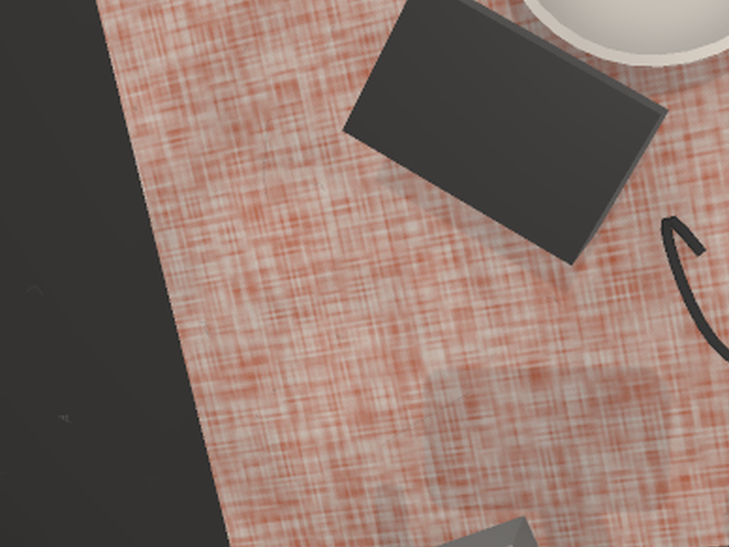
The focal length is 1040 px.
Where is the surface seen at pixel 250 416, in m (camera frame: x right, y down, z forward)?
(-0.039, 0.049, 0.361)

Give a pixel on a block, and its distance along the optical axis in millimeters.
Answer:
(502,119), 252 millimeters

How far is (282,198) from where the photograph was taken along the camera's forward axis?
1.129 ft

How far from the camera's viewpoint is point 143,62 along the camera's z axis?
35.1 centimetres

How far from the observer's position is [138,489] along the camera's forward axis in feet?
1.251

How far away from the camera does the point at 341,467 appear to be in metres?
0.354

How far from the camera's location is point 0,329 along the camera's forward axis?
38.7 cm

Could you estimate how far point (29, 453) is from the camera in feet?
1.289

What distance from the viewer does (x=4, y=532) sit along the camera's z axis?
40.2 cm

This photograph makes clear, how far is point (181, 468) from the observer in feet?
1.228
